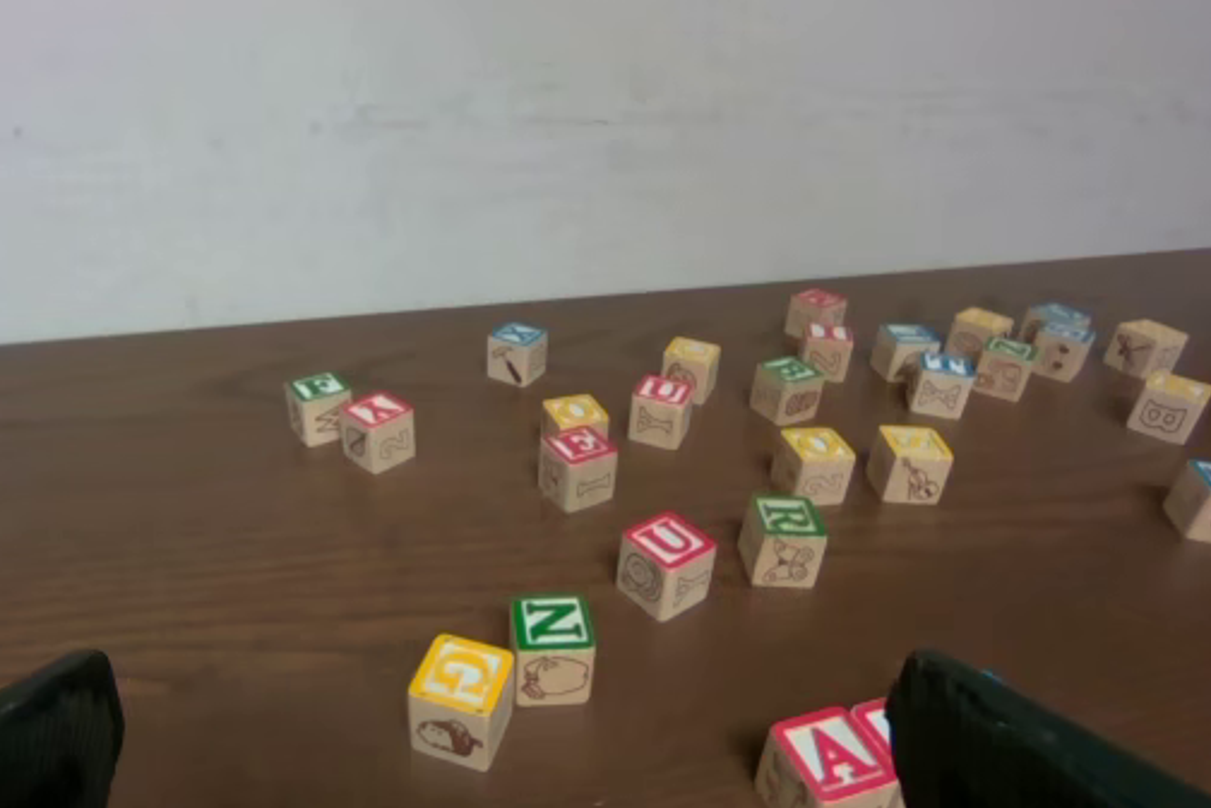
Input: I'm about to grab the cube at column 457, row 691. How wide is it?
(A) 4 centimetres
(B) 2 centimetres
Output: (A)
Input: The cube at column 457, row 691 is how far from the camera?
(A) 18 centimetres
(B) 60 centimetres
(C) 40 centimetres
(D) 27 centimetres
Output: (D)
